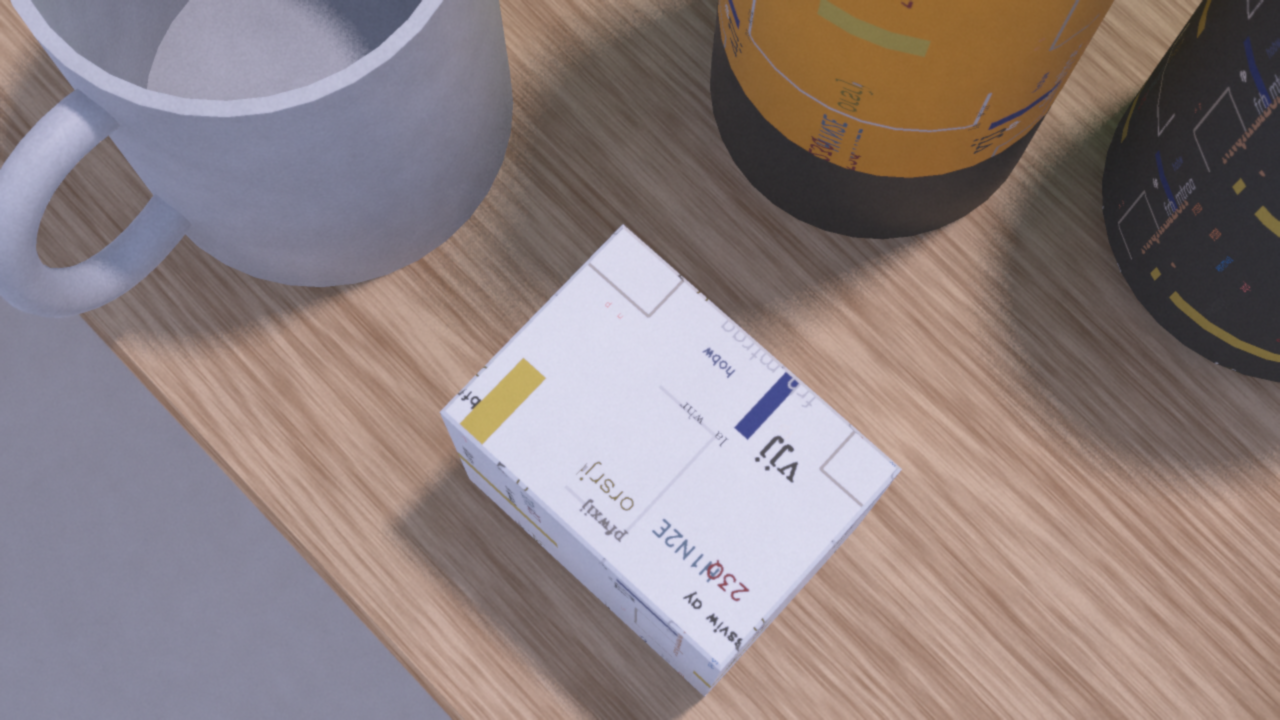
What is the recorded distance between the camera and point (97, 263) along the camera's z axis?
0.367 metres

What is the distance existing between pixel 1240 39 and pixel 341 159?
0.163 meters

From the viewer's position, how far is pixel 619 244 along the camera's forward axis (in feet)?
1.095

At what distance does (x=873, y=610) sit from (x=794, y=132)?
10.4 cm

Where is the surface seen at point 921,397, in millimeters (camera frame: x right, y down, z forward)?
(62, 8, 395)

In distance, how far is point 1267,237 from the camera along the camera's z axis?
331 millimetres

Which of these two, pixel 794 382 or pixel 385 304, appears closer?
pixel 794 382

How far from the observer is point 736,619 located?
12.45 inches

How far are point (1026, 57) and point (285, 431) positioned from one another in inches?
7.06

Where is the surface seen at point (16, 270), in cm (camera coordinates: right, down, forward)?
(-11.5, -1.7, 32.9)

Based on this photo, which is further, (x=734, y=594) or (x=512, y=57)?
(x=512, y=57)

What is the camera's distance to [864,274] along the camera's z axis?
40.2 centimetres

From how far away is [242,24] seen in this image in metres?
0.412

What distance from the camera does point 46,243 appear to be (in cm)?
40.3

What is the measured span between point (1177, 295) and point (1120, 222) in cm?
2.2

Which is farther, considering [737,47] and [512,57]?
[512,57]

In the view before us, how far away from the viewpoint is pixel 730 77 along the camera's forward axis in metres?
0.376

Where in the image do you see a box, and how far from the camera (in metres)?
(665, 458), 0.324 metres
